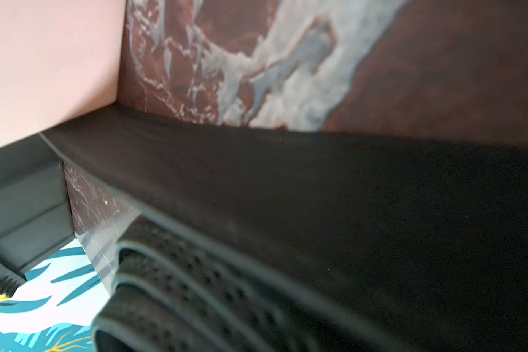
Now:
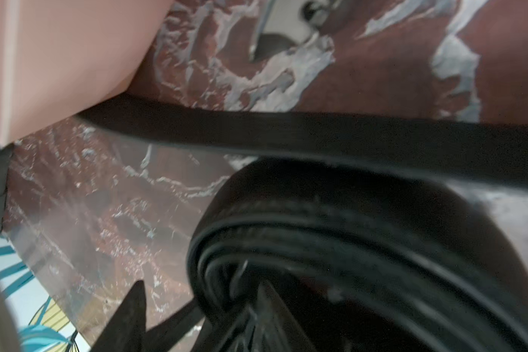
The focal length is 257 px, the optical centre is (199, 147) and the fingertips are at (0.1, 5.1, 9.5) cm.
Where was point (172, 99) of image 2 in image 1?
[158, 103]
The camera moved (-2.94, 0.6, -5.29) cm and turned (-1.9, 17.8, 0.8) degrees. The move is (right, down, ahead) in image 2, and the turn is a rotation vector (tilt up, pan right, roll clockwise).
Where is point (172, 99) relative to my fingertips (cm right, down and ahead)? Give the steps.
Same point in image 1: (158, 103)
Lens distortion: small
Without the rotation = (158, 103) rotated by (1.9, -17.8, -0.8) degrees = (67, 90)
Shift in x = 67 − 172 = -105 px
Pixels from centre = 67 − 199 = -132 px
Depth = (focal length × move right − pixels from centre × move ahead) ÷ shift = (257 × (-2.94) − (-132) × (-5.29)) ÷ (-105) = (-755.58 − 698.28) ÷ (-105) = -1453.86 ÷ (-105) = 13.8 cm
Right of the camera ≈ -1.5 cm
Down from the camera ≈ -2.4 cm
Offset = (right, down, depth) − fingertips = (-1.5, -2.4, 13.8) − (0.1, 5.1, 9.5) = (-1.6, -7.5, 4.3) cm
Is that point where the fingertips would close? no
